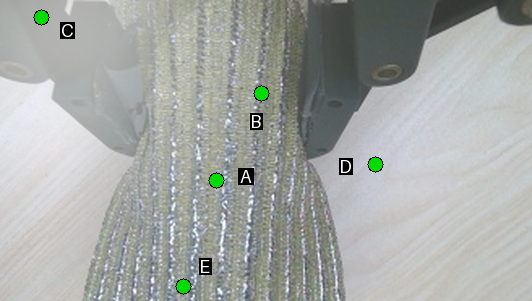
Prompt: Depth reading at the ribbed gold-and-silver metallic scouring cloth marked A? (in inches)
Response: 3.1 inches.

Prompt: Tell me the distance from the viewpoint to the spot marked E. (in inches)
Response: 3.0 inches.

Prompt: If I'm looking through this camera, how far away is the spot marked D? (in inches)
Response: 6.1 inches.

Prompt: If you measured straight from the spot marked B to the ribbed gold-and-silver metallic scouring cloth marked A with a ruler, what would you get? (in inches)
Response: 0.9 inches.

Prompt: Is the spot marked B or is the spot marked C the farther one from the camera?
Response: The spot marked B.

